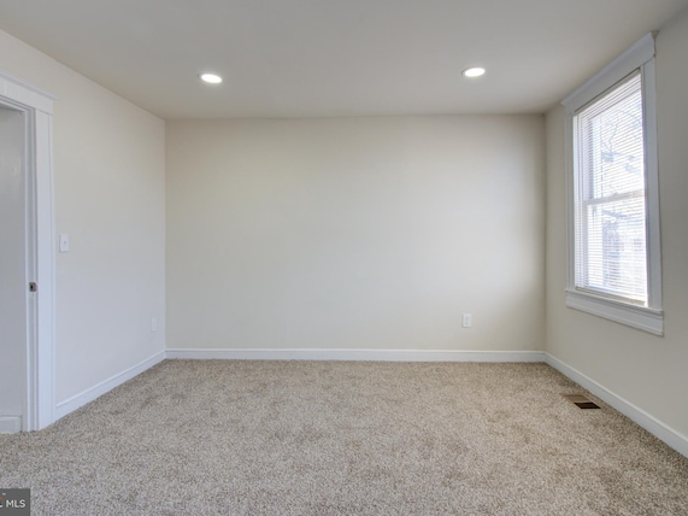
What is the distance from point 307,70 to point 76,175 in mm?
1773

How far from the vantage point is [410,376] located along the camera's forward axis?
9.77ft

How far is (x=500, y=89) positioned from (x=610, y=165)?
0.97 meters

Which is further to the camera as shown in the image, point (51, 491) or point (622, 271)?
point (622, 271)

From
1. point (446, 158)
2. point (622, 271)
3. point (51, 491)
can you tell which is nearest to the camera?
point (51, 491)

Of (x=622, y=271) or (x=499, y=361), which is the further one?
(x=499, y=361)

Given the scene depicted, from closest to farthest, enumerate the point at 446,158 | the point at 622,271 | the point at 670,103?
the point at 670,103 → the point at 622,271 → the point at 446,158

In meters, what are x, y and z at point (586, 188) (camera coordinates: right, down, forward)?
(1.91, -0.55, 2.78)

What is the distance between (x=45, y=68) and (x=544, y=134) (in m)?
3.96

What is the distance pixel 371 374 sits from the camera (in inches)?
119

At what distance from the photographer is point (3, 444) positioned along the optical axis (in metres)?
1.90

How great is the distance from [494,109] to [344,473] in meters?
3.13

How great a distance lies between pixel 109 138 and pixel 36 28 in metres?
0.86

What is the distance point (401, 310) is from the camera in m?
3.38

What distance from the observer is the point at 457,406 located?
2.43 m

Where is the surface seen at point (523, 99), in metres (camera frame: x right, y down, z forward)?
(1.51, -1.34, 2.95)

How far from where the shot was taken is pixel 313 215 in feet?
11.0

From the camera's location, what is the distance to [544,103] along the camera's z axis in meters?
3.03

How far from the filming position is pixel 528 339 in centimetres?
337

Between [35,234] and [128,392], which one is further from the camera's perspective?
[128,392]

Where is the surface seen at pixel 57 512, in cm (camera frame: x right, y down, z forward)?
(-122, 108, 141)

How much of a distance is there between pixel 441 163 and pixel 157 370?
130 inches

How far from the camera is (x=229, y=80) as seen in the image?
2498mm
